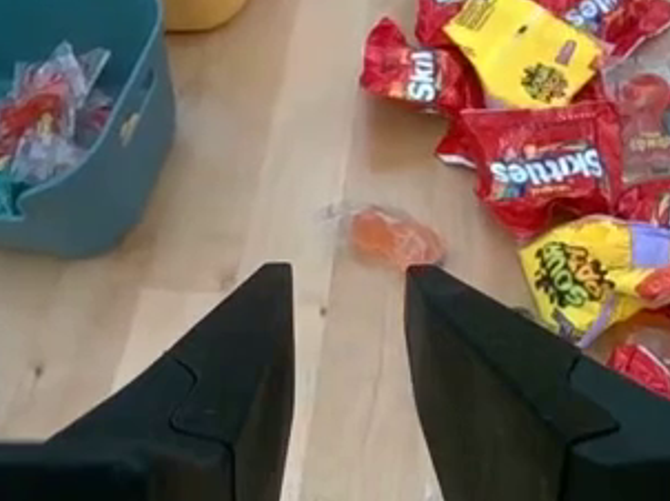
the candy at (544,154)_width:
6.9 cm
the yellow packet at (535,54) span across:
7.9 cm
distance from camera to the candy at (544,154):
35.2 cm
